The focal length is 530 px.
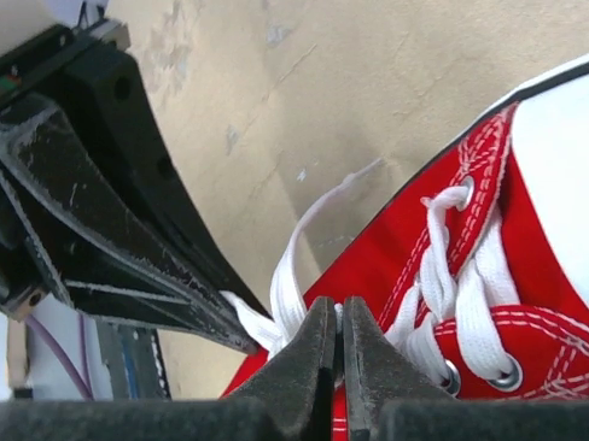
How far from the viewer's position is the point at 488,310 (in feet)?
0.381

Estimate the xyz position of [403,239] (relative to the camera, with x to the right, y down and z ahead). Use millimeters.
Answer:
(35, 6, 165)

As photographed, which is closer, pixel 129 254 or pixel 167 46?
pixel 129 254

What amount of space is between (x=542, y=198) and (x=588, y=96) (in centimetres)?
2.3

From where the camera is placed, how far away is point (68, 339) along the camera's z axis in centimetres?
65.7

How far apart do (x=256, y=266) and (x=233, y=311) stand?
0.321ft

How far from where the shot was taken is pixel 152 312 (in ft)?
0.725

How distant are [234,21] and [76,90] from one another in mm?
195

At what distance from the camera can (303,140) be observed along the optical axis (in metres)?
0.269

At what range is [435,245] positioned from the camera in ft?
0.436

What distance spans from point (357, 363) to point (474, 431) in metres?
0.062

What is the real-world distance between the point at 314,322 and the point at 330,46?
17.5cm

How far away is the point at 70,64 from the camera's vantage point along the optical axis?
171mm

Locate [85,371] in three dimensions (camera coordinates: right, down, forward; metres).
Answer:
(-0.224, 0.164, 0.577)

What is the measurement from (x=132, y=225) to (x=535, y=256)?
5.16 inches

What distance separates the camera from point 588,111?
0.105 meters

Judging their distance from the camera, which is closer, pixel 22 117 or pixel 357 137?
pixel 22 117

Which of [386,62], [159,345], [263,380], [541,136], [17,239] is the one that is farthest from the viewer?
[159,345]

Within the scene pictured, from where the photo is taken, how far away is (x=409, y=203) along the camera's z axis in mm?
163

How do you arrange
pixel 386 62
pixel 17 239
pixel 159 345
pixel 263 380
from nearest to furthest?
pixel 263 380 < pixel 17 239 < pixel 386 62 < pixel 159 345

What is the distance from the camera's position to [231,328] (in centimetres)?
20.4

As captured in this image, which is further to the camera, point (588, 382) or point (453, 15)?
point (453, 15)

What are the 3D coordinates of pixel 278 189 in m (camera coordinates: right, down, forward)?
(-0.008, -0.016, 0.286)
